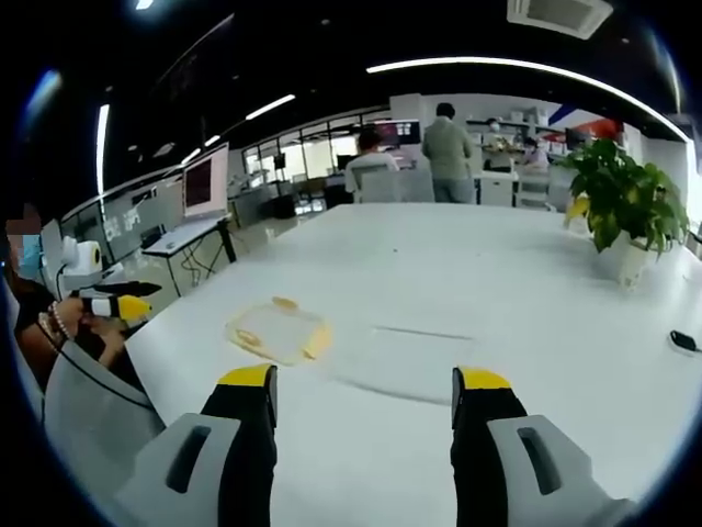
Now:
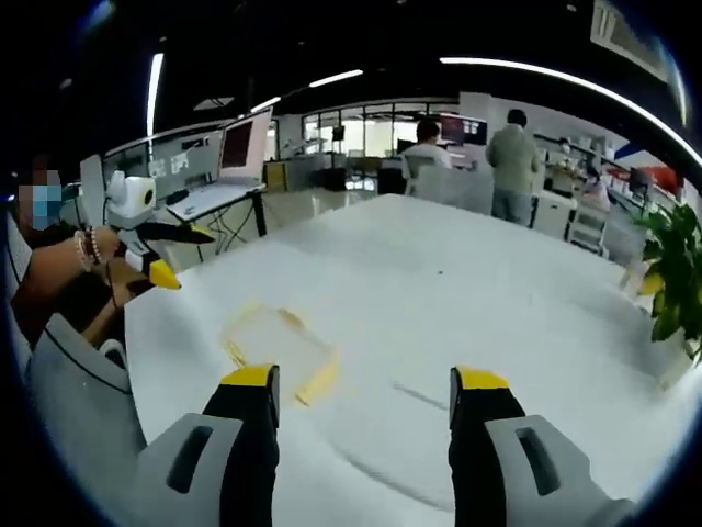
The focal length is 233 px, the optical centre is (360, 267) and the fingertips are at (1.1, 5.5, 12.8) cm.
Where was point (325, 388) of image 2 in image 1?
[322, 344]
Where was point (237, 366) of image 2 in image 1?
[246, 350]
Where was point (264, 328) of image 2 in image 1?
[263, 318]
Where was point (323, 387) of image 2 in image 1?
[321, 344]
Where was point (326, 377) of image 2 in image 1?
[323, 336]
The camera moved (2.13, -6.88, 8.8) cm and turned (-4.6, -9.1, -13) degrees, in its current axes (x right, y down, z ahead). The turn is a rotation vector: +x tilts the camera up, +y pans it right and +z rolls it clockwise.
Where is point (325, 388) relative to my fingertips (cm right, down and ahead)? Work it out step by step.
Same point in image 1: (322, 344)
Lens distortion: too large to triangulate
Depth ~ 25.1 cm
Right of the camera ~ -4.2 cm
Down from the camera ~ 14.5 cm
From the fingertips = (right, down, depth) - fingertips = (-4.2, 14.5, 25.1) - (1.1, 5.5, 12.8) = (-5.3, 9.0, 12.3) cm
If I closed now, would that point be between the fingertips? no
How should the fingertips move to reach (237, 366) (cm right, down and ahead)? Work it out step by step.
Same point in image 1: (246, 350)
Lens distortion: too large to triangulate
Depth ~ 26.7 cm
Right of the camera ~ -16.9 cm
Down from the camera ~ 13.6 cm
From the fingertips = (right, down, depth) - fingertips = (-16.9, 13.6, 26.7) - (1.1, 5.5, 12.8) = (-18.0, 8.1, 13.9) cm
If I closed now, would that point be between the fingertips? no
